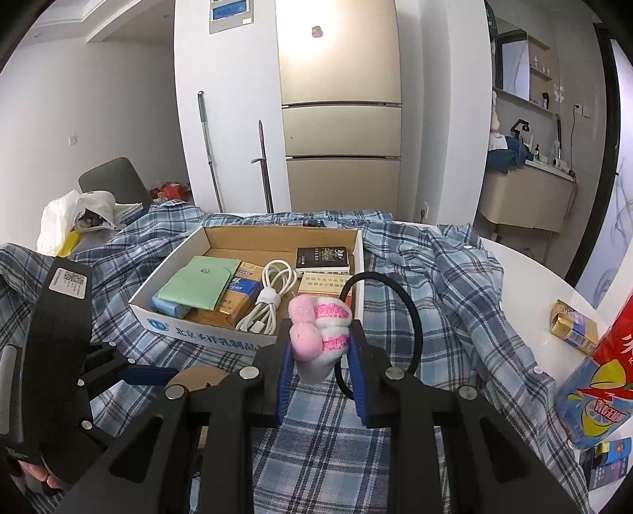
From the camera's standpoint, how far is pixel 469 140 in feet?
3.144

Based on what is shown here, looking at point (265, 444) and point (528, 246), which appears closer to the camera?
point (265, 444)

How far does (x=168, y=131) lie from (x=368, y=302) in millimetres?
3661

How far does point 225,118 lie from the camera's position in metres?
1.432

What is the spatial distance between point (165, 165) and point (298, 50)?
2827 mm

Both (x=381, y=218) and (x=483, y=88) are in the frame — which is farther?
(x=483, y=88)

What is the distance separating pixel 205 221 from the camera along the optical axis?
45.6 cm

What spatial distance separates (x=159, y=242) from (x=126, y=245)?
7.5 cm

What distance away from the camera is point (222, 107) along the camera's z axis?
138.9 centimetres

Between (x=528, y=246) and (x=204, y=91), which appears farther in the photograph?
(x=528, y=246)

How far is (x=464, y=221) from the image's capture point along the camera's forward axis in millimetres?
1208

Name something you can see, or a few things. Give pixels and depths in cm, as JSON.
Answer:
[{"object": "box", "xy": [205, 328], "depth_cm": 19.4}, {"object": "plush toy", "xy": [318, 336], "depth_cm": 9.6}]

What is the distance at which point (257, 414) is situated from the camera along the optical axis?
0.061m

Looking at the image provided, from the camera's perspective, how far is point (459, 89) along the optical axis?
82.8 cm

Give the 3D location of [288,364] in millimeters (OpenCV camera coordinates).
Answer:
(-11, 40, 86)

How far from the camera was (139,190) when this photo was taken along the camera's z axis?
3.048 feet

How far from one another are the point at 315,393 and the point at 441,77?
1.426m

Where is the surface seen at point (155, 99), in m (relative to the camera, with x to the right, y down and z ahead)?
(-2.126, -2.101, 2.259)
